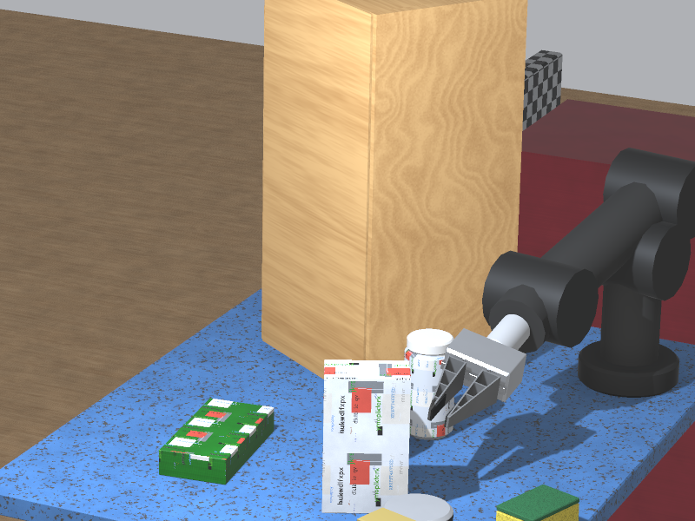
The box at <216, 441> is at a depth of 3.38 meters.
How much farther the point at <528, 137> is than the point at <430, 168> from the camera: 1.22 meters.
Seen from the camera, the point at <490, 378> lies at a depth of 3.35 meters.
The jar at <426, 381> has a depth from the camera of 3.45 meters.
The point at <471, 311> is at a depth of 3.63 meters.
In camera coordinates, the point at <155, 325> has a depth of 6.16 meters.
